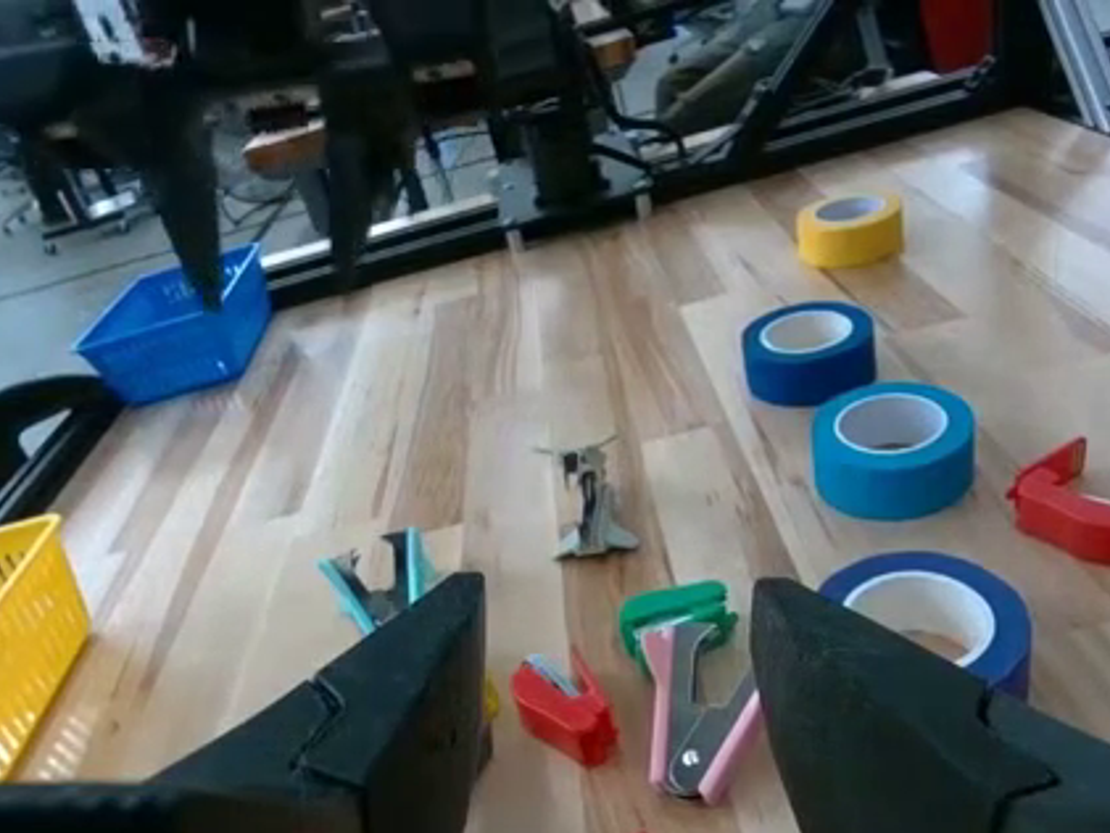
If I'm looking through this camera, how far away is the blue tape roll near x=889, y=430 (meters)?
0.346 meters

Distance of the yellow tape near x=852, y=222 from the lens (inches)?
19.9 inches

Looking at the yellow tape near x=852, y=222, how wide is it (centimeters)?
5.9 centimeters

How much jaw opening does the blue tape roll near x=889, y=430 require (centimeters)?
5.8 centimeters

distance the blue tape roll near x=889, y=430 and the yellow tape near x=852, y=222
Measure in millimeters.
213 millimeters

